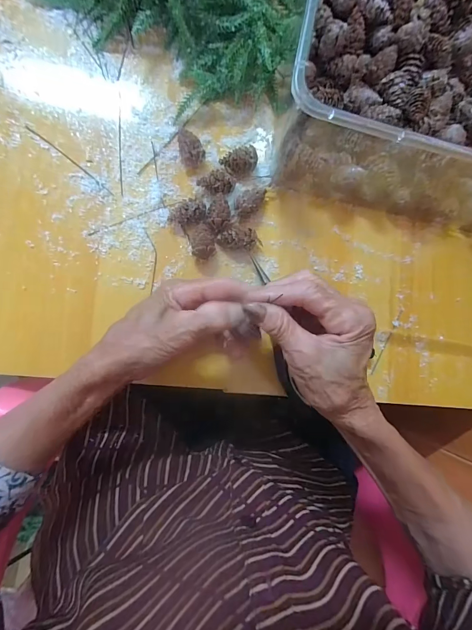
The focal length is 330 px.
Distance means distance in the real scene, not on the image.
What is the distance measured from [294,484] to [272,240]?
0.289m

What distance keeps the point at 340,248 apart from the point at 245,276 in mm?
105

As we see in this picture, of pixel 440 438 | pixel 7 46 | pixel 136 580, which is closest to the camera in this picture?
pixel 136 580

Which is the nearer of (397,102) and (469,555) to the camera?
(469,555)

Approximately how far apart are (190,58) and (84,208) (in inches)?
6.82

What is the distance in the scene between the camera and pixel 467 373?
35.9cm

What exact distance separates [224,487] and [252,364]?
12.4 centimetres

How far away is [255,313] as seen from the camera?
0.236 meters

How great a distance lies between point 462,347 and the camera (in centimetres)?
36.0

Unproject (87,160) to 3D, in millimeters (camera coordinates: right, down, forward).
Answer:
(-139, -145, 310)

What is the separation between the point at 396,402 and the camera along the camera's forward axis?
0.344 m

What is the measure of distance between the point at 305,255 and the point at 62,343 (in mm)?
245

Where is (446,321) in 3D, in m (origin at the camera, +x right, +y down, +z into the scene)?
(0.225, 0.006, 0.360)

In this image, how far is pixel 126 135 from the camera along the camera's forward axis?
318mm

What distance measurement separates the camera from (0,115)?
30.1 cm

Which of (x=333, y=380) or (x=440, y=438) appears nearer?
(x=333, y=380)

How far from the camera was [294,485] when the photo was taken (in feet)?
1.300

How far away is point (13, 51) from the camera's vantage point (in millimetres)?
308

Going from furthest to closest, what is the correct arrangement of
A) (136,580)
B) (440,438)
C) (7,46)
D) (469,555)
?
(440,438) > (7,46) > (469,555) > (136,580)

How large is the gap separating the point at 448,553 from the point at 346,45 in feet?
1.487

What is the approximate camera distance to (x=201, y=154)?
1.019 ft

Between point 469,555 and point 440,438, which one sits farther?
point 440,438

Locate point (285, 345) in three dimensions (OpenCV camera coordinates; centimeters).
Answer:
(3.5, 2.2, 23.6)
